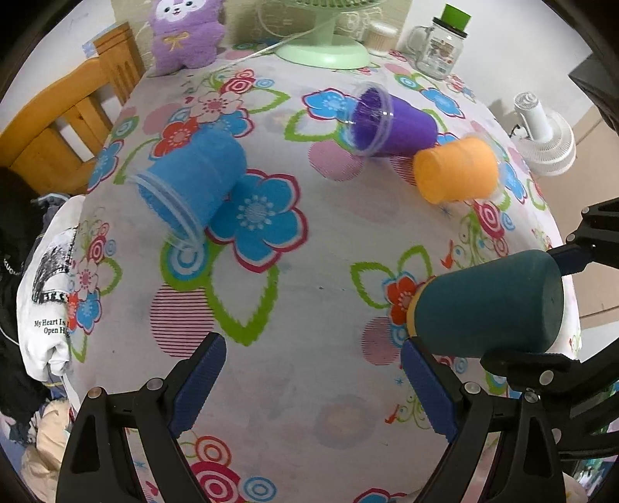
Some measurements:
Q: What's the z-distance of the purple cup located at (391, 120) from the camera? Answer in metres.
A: Approximately 0.160m.
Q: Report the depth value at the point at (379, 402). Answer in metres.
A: I'd say 0.158m.
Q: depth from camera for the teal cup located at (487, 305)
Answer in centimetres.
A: I'd estimate 9.6cm.
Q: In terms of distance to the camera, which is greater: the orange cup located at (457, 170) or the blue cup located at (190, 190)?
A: It's the orange cup.
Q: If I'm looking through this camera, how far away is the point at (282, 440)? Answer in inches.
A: Around 5.6in.
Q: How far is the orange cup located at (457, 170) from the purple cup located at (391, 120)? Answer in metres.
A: About 0.072m.
